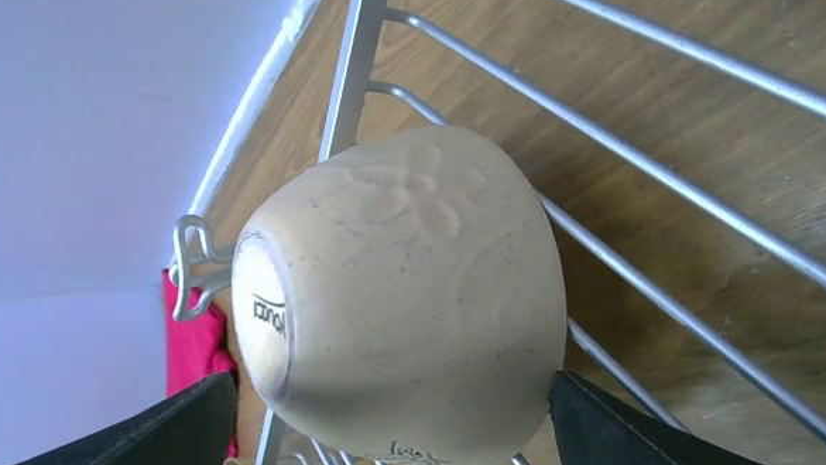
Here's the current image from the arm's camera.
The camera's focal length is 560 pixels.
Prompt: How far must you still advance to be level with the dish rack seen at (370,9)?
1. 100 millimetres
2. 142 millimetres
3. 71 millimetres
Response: 1

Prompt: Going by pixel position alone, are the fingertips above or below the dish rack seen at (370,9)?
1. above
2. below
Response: 2

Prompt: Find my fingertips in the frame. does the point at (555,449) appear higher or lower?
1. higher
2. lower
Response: 2

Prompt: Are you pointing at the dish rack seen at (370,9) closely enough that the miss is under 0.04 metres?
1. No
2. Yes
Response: 1

